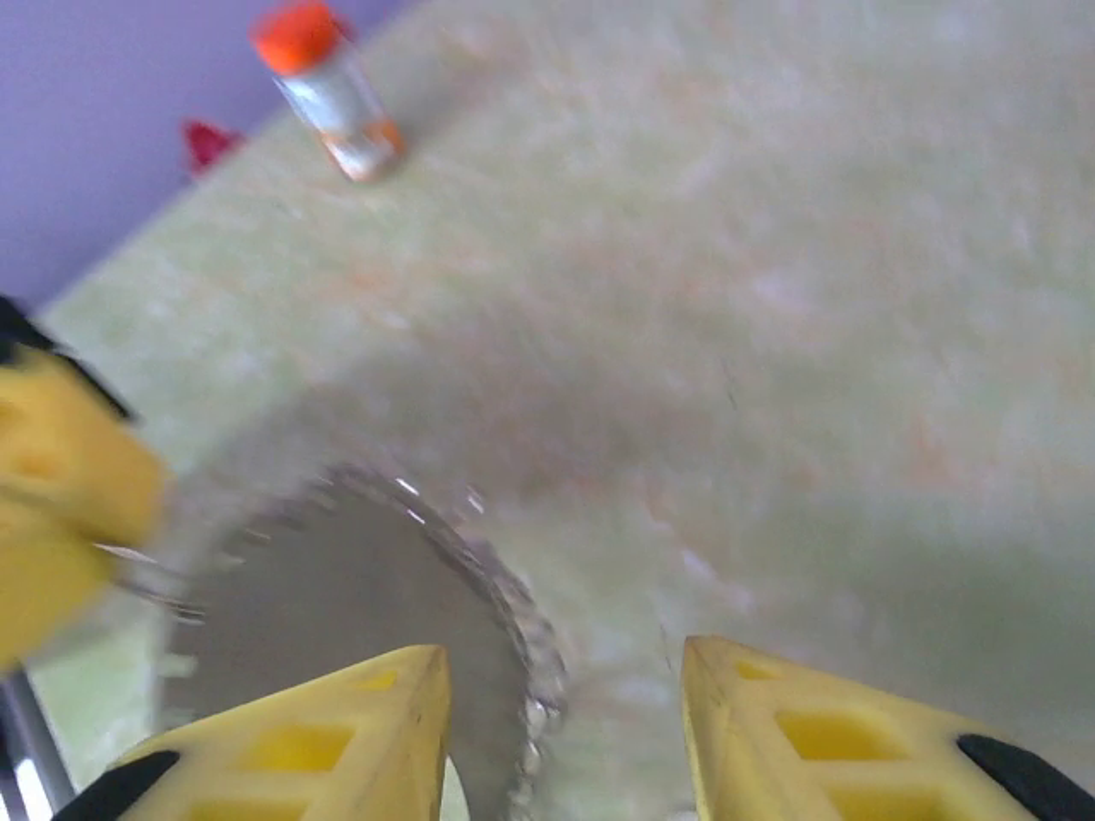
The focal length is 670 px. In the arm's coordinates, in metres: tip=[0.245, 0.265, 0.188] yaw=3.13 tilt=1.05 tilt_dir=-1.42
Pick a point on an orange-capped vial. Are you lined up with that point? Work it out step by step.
Orange-capped vial: pixel (327, 88)
Where the gripper would land if it went straight down: (706, 781)
Gap right in the picture ≈ -0.177 m
Gap up in the picture ≈ 0.394 m
Picture right, in the arm's axes = (cos(yaw), sin(yaw)) = (cos(3.13), sin(3.13)) = (-1.000, 0.012)
Picture up, in the arm's axes = (-sin(yaw), cos(yaw)) = (-0.012, -1.000)
Move = gap right × picture right + gap up × picture up = -0.177 × (-1.000, 0.012) + 0.394 × (-0.012, -1.000) = (0.172, -0.396) m
Goal = tip + move = (0.245, 0.265) + (0.172, -0.396) = (0.417, -0.131) m
Distance to move = √(0.172² + (-0.396)²) = 0.432 m
Lined up (within 0.02 m)? 0.432 ≥ 0.02, so no
